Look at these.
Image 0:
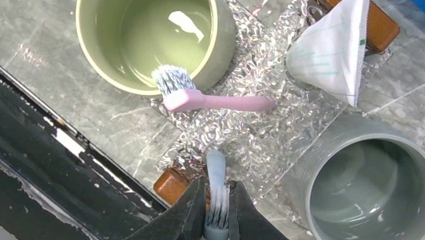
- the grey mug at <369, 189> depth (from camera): 30.4 centimetres.
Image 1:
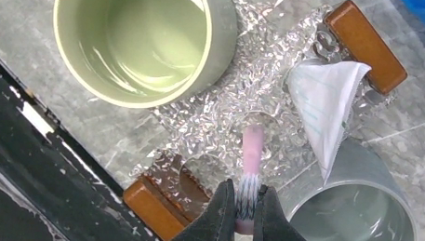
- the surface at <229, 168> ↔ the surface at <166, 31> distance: 11.8 centimetres.
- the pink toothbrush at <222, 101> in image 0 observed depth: 16.2 centimetres.
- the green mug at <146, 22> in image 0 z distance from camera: 30.7 centimetres.
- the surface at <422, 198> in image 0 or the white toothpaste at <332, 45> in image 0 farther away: The surface at <422, 198> in image 0.
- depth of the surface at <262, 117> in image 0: 24.3 centimetres.
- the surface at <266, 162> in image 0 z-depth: 24.7 centimetres.
